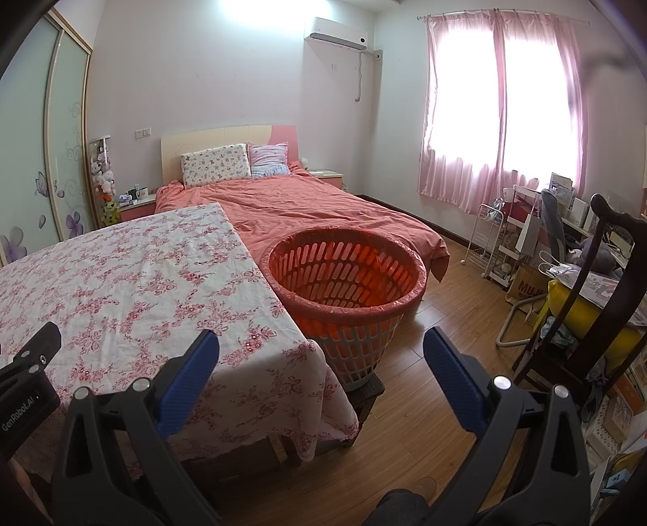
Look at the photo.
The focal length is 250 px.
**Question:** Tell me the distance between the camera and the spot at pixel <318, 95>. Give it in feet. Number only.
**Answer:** 8.3

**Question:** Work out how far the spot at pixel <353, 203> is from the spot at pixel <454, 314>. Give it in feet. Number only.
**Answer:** 3.2

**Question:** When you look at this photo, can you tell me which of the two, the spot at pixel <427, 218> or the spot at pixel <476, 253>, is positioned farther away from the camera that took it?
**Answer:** spot at pixel <427, 218>

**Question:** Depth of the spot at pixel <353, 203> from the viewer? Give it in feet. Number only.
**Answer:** 5.3

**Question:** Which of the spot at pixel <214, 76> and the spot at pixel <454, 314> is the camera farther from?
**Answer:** spot at pixel <214, 76>

